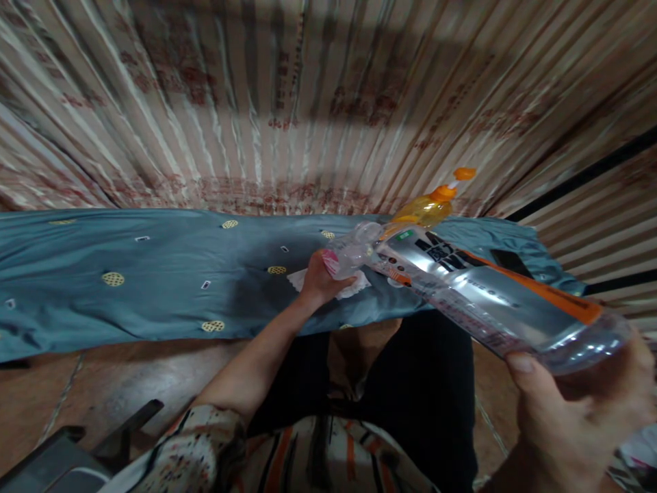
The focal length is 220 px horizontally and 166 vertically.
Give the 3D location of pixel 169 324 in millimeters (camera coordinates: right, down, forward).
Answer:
(-265, 173, 343)

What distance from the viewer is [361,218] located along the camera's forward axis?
2.114 ft

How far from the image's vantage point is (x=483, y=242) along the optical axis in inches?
26.08

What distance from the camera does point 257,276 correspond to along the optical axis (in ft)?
1.449

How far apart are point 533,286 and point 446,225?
0.541 metres

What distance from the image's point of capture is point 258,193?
1.062 metres

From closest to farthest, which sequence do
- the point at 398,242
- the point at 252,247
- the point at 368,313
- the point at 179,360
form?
the point at 398,242 → the point at 368,313 → the point at 252,247 → the point at 179,360

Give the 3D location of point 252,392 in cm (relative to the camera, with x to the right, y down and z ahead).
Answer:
(-8.9, 22.8, 24.5)

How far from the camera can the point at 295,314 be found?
326 millimetres

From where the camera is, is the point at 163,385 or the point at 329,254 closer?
the point at 329,254

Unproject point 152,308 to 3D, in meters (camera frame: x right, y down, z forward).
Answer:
(-0.296, 0.139, 0.344)

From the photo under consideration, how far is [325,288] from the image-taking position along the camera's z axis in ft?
1.187

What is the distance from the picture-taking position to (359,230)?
0.961 feet

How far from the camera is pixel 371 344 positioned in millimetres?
803

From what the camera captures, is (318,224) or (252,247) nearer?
(252,247)

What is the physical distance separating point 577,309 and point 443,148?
3.379 feet

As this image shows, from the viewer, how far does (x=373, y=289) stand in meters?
0.466

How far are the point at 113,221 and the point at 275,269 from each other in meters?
0.379

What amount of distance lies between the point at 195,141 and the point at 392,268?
96.9 cm

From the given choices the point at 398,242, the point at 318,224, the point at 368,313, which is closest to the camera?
the point at 398,242

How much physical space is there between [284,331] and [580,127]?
1.321 m

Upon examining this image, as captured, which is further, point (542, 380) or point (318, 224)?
point (318, 224)

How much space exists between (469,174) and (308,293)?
0.356 metres
